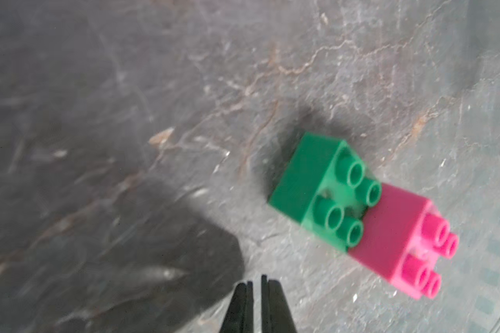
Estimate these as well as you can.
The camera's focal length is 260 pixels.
The breadth of the green brick located at <327, 191> is about 3.6 centimeters.
Looking through the camera, the green brick located at <327, 191> is about 9.3 centimeters away.
